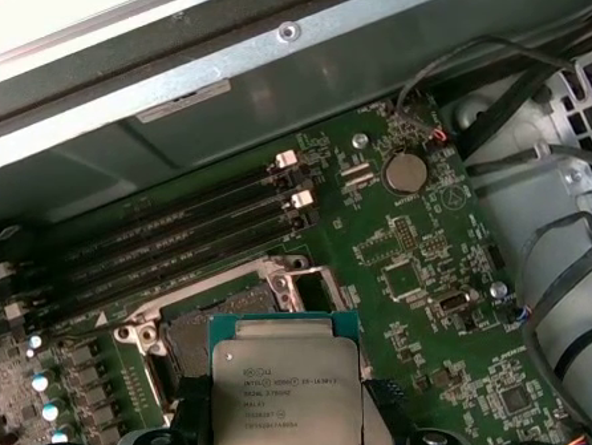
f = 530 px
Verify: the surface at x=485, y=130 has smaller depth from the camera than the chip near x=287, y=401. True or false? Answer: false
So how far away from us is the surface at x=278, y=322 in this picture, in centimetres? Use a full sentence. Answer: The surface at x=278, y=322 sits 15.4 centimetres from the camera.
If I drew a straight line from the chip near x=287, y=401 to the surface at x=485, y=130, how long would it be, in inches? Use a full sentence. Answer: In the real scene, the chip near x=287, y=401 and the surface at x=485, y=130 are separated by 7.7 inches, point to point.
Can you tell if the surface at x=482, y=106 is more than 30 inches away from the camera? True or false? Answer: false
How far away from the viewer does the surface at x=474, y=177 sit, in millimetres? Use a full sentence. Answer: The distance from the camera to the surface at x=474, y=177 is 288 millimetres.
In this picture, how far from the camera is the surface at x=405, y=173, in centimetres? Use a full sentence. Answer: The surface at x=405, y=173 appears at a camera distance of 26.6 centimetres.
